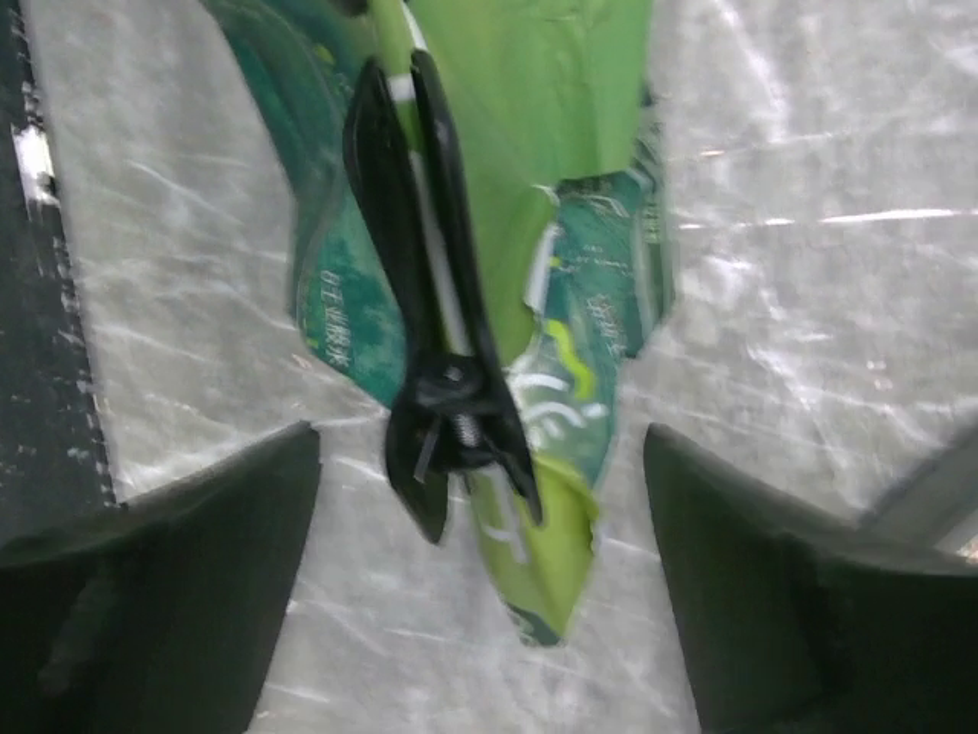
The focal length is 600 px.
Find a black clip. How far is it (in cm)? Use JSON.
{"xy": [453, 421], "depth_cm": 9.0}
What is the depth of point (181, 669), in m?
0.08
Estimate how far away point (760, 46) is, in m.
0.25
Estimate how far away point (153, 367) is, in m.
0.27
